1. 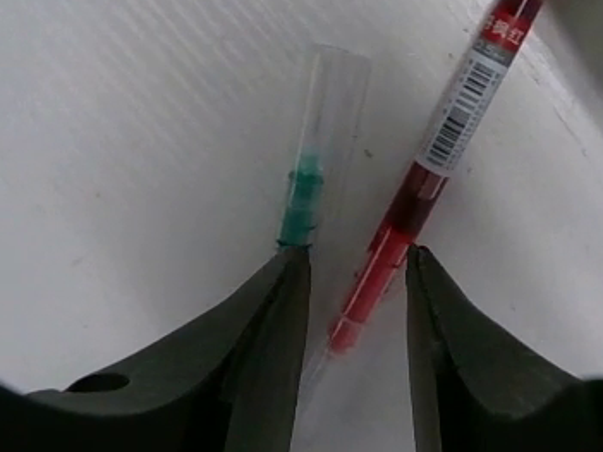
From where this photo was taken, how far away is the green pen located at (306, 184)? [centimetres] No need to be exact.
about 17 centimetres

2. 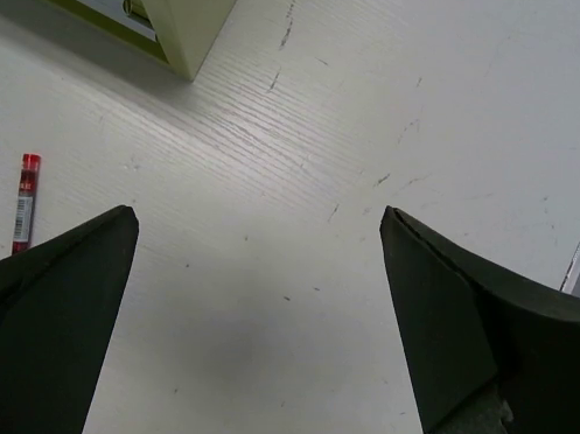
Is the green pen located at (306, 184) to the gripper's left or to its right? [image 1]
left

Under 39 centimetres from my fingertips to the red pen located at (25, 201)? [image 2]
yes

